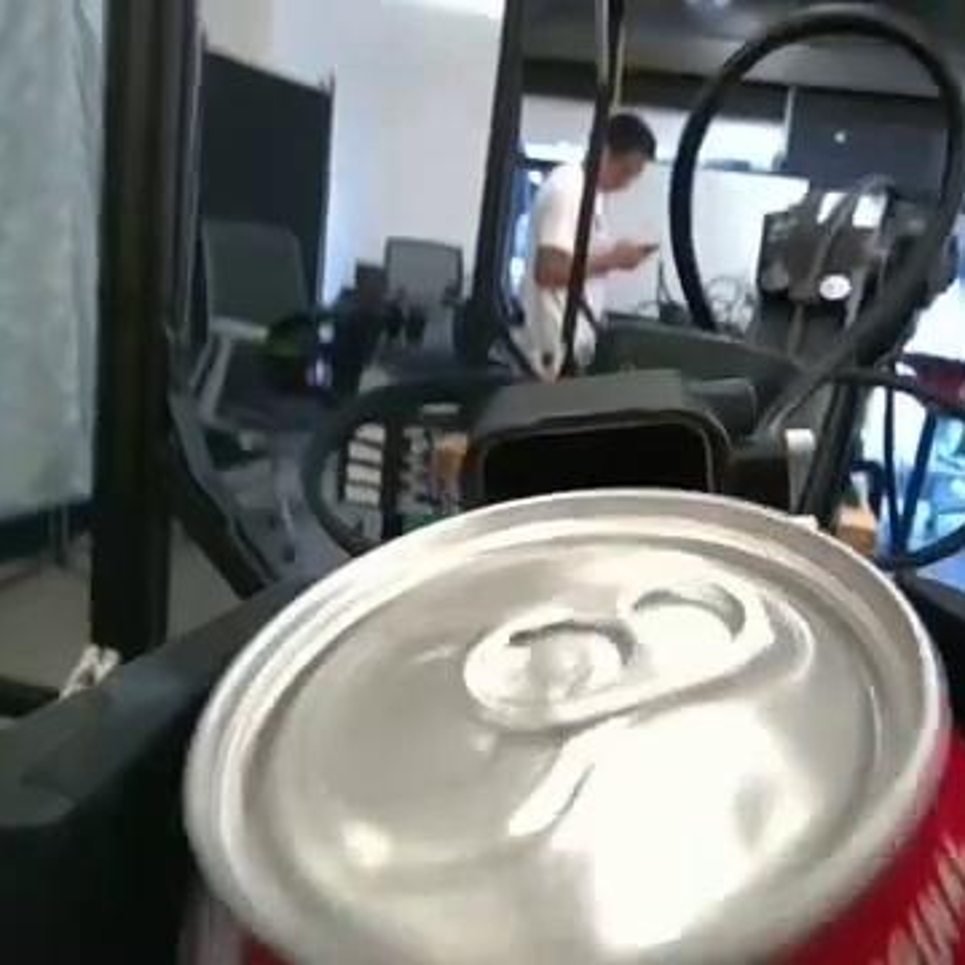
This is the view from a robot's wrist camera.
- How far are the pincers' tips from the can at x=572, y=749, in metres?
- about 0.041 metres
